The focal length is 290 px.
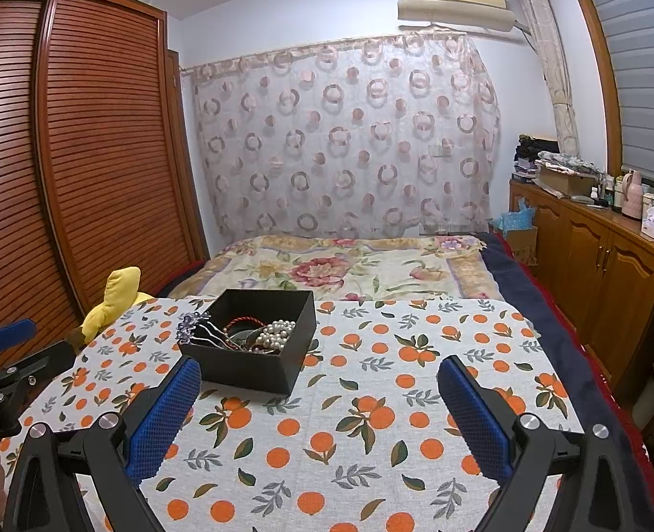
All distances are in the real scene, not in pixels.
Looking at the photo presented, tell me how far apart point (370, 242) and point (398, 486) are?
1.323m

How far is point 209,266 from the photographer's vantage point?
1291mm

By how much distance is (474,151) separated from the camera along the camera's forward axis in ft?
5.977

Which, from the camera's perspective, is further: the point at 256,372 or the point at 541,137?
the point at 541,137

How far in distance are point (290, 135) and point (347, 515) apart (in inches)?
86.96

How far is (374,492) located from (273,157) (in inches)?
87.12

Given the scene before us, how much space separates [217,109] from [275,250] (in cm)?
141.5

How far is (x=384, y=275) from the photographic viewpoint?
3.792 ft

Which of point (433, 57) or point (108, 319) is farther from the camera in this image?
point (433, 57)

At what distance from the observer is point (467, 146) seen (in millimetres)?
1822

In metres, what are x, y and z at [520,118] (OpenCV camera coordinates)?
(1.472, -1.133, 1.662)

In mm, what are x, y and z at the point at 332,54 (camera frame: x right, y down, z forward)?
(54, -1541, 1734)

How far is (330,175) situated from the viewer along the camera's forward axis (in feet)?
6.904

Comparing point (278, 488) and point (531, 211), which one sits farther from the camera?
point (531, 211)

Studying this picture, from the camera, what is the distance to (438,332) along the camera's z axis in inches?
13.95

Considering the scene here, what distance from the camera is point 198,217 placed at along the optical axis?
2.176 metres

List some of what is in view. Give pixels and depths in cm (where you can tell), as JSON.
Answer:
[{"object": "white pearl string", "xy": [279, 332]}, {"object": "yellow plush toy", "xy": [118, 302], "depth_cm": 58.7}, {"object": "red cord", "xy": [245, 321]}, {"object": "orange-print cloth", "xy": [369, 432], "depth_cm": 23.2}, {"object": "black open box", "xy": [245, 370], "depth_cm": 27.9}, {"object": "purple flower hairpin", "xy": [191, 325], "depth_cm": 30.6}]

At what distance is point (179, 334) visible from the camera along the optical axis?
288 mm
